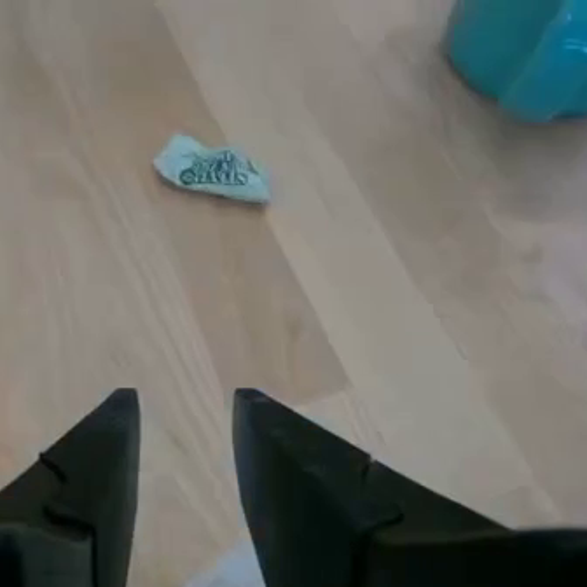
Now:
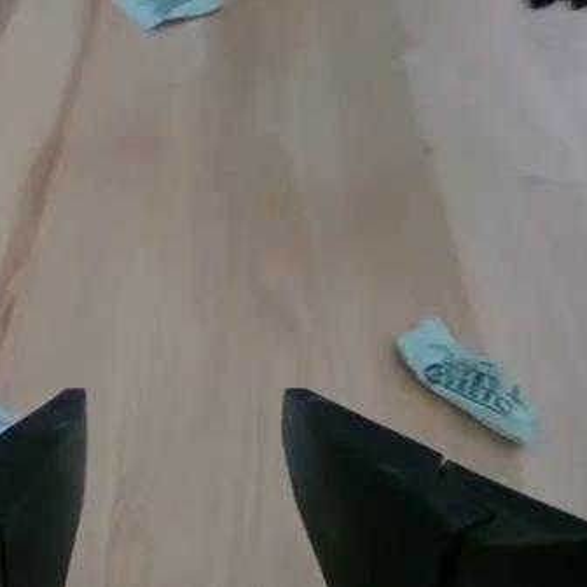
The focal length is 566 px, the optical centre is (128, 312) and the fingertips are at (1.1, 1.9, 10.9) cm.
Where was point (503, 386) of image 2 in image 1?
[239, 163]
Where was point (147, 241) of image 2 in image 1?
out of view
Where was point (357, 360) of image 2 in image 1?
[127, 191]
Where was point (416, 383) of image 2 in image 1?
[175, 189]
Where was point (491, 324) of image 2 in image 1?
[228, 119]
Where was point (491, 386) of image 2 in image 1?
[230, 166]
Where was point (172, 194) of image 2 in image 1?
out of view
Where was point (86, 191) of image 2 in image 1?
out of view
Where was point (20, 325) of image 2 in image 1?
out of view
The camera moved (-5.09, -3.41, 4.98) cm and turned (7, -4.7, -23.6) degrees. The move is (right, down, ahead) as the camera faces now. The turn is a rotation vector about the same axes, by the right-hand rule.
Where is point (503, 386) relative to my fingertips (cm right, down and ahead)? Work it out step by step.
In image 1: (239, 163)
Lens distortion: small
With the camera's turn undone = (239, 163) rotated by (-7, 4.7, 23.6) degrees = (321, 297)
Disparity in x = 321 − 503 = -182 px
Pixels from centre = 321 − 128 = 193 px
Depth = (focal length × move right − pixels from centre × move ahead) / disparity = (566 × (-5.09) − 193 × 4.98) / (-182) = (-2880.94 − 961.14) / (-182) = -3842.08 / (-182) = 21.1 cm
Right of the camera = (x − centre x) × depth / focal length = (503 − 128) × 21.1 / 566 = 14.0 cm
Down from the camera = (y − centre y) × depth / focal length = (386 − 312) × 21.1 / 566 = 2.8 cm
From the fingertips = (right, down, depth) − fingertips = (14.0, 2.8, 21.1) − (1.1, 1.9, 10.9) = (12.9, 0.9, 10.2) cm
Between the fingers? no
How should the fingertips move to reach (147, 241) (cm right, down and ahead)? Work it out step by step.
In image 1: out of view, so can't triangulate
Depth ≈ 23.6 cm
Right of the camera = (x − centre x) × depth / focal length = (147 − 128) × 23.6 / 566 = 0.8 cm
Down from the camera = (y − centre y) × depth / focal length = (241 − 312) × 23.6 / 566 = -3.0 cm
From the fingertips = (right, down, depth) − fingertips = (0.8, -3.0, 23.6) − (1.1, 1.9, 10.9) = (-0.3, -4.9, 12.7) cm
Between the fingers? no
